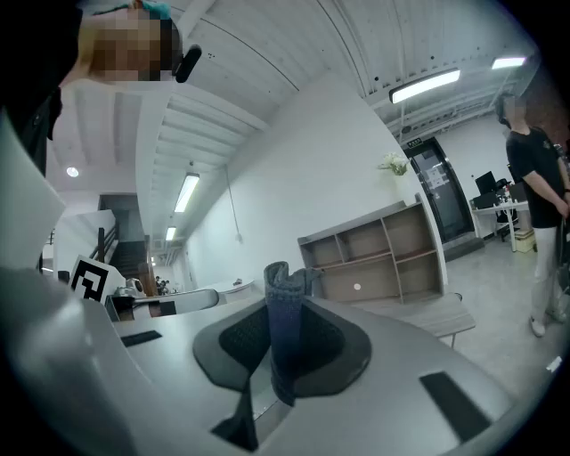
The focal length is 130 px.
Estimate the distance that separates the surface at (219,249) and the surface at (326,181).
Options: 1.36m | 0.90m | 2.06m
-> 2.06m
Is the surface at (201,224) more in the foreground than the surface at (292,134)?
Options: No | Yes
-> No
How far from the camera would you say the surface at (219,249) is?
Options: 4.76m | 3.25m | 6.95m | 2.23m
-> 2.23m
